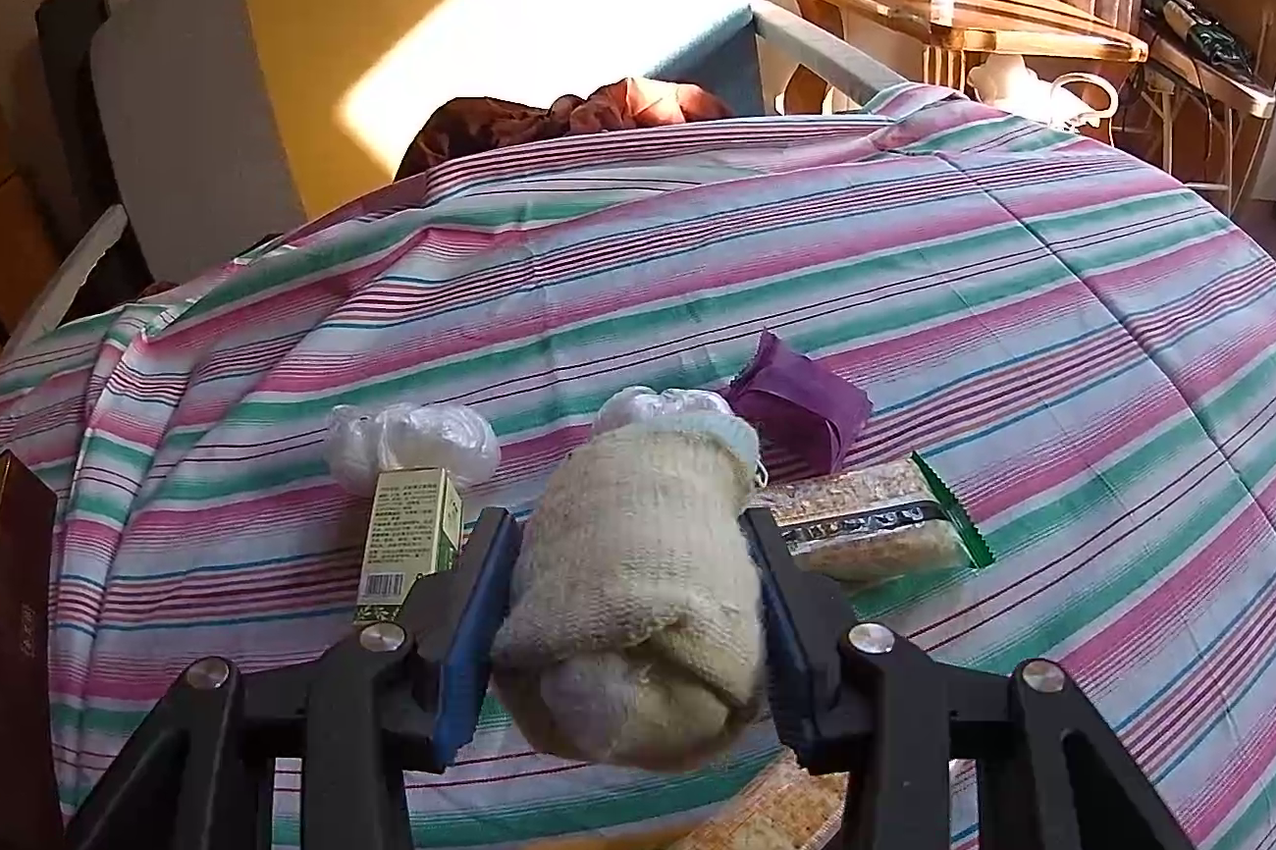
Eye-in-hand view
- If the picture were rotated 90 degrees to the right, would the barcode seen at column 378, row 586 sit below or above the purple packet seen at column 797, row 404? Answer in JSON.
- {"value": "above"}
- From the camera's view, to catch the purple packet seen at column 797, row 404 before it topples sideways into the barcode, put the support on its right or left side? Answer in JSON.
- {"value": "left"}
